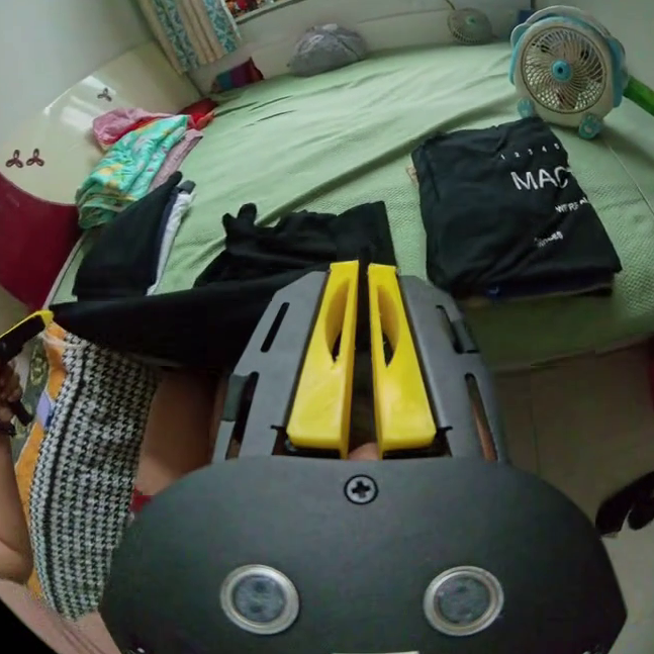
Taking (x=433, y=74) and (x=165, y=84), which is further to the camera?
(x=165, y=84)

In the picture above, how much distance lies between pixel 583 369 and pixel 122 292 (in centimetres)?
117.4

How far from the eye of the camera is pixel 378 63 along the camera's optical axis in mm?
853

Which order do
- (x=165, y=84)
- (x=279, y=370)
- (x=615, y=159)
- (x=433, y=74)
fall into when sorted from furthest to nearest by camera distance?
(x=165, y=84) > (x=433, y=74) > (x=615, y=159) > (x=279, y=370)

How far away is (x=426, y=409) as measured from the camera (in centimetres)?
6.7

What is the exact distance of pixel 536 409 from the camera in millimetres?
595

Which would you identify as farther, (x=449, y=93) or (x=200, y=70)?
(x=200, y=70)

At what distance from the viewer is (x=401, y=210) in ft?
1.383

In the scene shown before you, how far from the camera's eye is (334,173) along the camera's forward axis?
533 mm

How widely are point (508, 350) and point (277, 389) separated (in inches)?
13.96

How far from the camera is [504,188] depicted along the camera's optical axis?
0.302 m

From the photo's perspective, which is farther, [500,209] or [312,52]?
[312,52]

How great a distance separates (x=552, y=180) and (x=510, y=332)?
0.766 ft

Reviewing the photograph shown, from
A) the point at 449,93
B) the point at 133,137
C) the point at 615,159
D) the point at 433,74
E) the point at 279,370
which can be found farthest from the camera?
the point at 133,137

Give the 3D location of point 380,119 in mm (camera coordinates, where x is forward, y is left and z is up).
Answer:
(572, -121, 515)

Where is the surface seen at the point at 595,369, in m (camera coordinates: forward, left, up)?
(0.550, -0.722, -0.158)

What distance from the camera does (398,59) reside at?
0.824m

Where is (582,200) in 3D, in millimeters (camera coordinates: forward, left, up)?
(260, -357, 164)

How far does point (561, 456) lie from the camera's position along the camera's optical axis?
0.524 metres

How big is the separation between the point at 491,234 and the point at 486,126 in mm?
377

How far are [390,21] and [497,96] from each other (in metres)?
0.985

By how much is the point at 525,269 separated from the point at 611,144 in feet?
1.520

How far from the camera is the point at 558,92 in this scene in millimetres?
312
